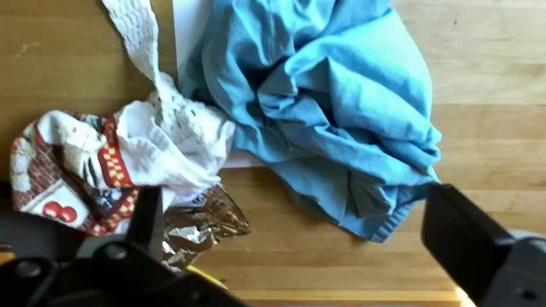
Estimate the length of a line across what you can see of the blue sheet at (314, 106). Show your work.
Actual size: about 19.8 cm
Endpoints: (235, 138), (425, 63)
Size in the image = sqrt((425 - 235)^2 + (138 - 63)^2) = 204 px
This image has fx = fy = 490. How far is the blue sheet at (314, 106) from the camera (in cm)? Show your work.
Depth = focal length * actual size / size in the image = 490 * 19.8 / 204 = 47.6 cm
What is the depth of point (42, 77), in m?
0.545
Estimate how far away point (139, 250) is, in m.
0.117
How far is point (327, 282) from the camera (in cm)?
66.1
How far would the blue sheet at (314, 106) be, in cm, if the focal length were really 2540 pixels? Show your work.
Depth = focal length * actual size / size in the image = 2540 * 19.8 / 204 = 246.5 cm
